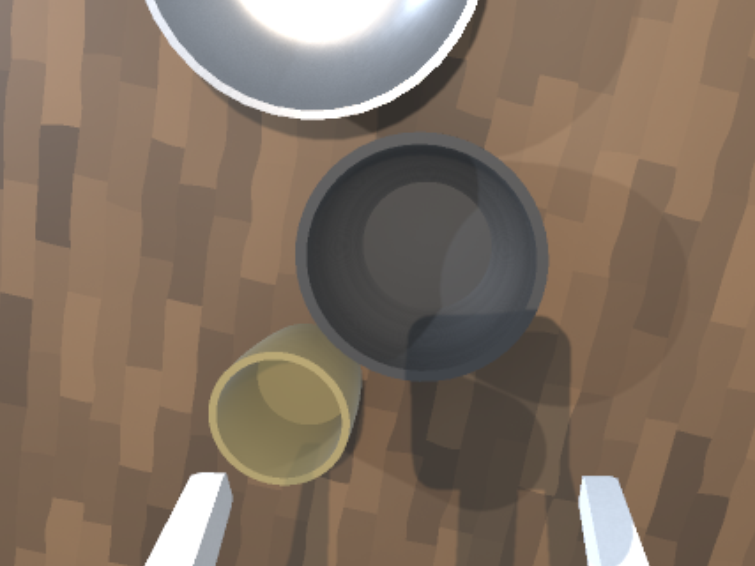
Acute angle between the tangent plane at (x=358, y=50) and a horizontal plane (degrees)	27
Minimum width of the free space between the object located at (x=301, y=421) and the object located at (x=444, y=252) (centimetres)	0.5
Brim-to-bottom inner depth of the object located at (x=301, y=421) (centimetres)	4.2
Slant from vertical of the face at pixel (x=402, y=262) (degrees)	90
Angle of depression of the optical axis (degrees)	74
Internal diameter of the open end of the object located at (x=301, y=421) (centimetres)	4.7
